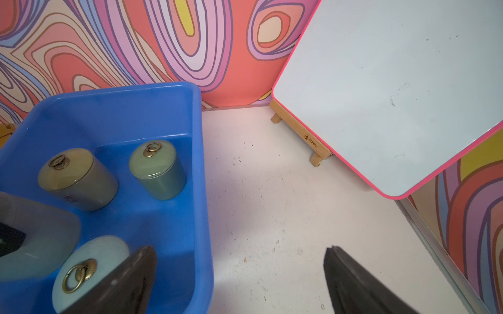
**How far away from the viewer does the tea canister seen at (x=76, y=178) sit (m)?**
approx. 0.283m

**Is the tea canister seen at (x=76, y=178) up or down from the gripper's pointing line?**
down

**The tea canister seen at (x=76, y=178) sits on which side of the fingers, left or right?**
left

